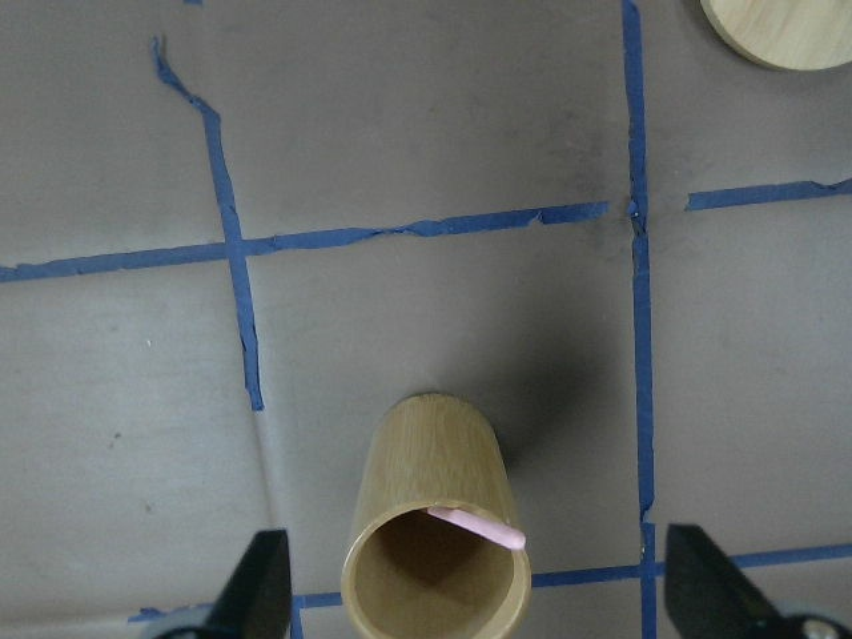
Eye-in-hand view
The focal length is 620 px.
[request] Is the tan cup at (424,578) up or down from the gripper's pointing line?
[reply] Down.
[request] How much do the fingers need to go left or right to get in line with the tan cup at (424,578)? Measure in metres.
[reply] 0.015 metres left.
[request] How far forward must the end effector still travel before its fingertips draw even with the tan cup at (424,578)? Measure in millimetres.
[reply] 158 millimetres.
